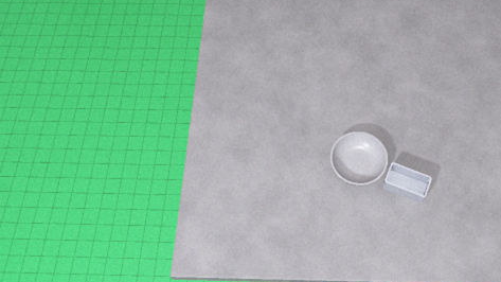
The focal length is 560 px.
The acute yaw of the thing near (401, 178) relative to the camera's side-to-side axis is 26 degrees.
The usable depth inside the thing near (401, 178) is 0.030 metres.
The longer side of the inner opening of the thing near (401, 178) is 0.067 metres.
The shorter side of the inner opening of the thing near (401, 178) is 0.035 metres.
